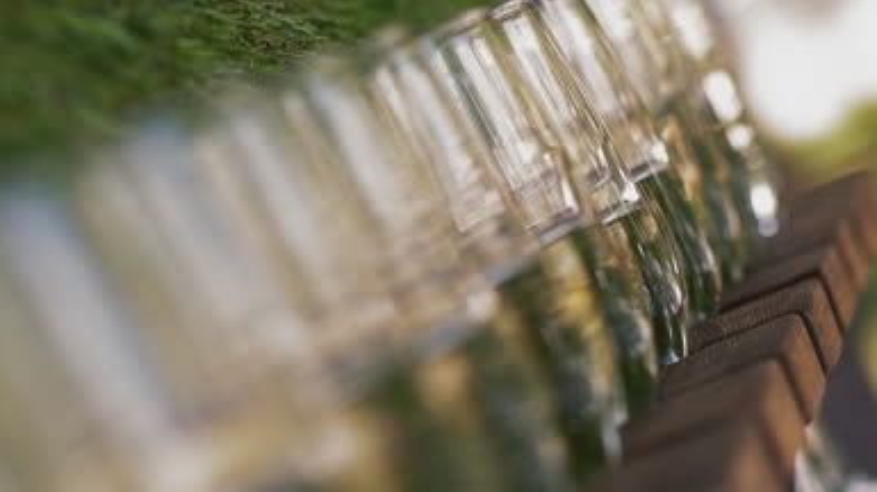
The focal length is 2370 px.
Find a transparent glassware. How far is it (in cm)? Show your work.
Pixel: (547, 283)
Opposite edges: (443, 33), (611, 461)
Span in pixels = √((611 − 443)² + (461 − 33)²) = 460 px
Real span ≈ 13.0 cm
Distance from the camera = focal length × real span ÷ span in pixels = 2370 × 13.0 ÷ 460 = 67.0 cm
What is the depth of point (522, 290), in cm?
64.3
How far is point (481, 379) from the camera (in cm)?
60.8
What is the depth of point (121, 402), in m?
0.519
